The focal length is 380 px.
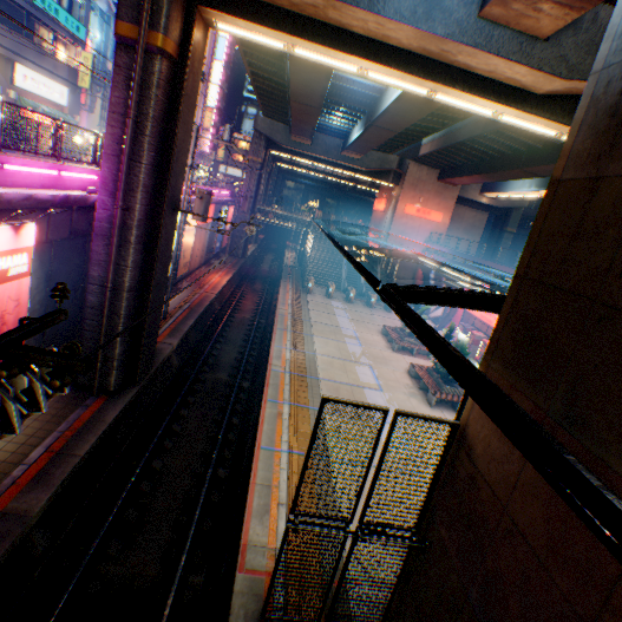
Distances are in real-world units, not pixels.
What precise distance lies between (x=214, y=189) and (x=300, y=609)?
31680mm

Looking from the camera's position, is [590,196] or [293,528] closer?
[590,196]

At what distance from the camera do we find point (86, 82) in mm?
28594

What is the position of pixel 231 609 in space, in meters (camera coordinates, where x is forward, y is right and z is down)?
(7.62, -1.52, 5.79)

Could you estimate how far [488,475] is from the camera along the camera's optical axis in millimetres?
5610

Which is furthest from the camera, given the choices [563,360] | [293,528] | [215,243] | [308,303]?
[215,243]

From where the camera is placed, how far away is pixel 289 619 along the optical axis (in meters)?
7.56

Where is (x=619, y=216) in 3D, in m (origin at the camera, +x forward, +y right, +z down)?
(4.23, 3.60, -1.11)

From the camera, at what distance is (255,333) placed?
82.3 feet

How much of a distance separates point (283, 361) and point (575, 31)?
1647cm

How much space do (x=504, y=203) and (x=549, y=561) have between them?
151ft

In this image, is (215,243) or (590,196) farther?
(215,243)

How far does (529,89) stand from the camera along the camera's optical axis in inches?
456

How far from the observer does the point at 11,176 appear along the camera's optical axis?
31.8 feet

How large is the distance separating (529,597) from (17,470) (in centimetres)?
1088

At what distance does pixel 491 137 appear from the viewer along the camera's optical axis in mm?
25231

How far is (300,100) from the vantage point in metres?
23.7

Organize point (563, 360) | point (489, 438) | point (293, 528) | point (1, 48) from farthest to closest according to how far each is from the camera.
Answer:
point (1, 48)
point (293, 528)
point (489, 438)
point (563, 360)

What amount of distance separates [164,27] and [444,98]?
8.82 metres

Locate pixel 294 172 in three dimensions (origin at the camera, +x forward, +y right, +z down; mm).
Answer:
(74770, -3185, -27749)

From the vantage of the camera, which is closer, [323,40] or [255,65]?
[323,40]

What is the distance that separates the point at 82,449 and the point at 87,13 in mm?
32179

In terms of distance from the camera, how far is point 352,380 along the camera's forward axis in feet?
62.3
